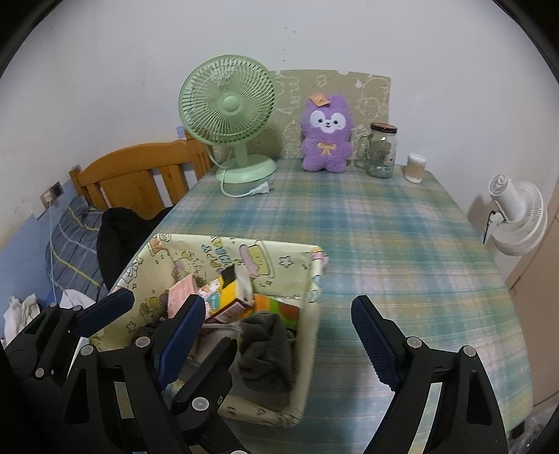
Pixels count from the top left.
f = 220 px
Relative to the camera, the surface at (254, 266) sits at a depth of 21.9 cm.
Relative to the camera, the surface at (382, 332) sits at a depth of 7.9 cm.
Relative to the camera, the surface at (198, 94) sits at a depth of 33.9 cm.
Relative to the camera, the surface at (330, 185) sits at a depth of 47.9 cm.
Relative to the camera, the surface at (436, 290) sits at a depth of 24.0 cm.
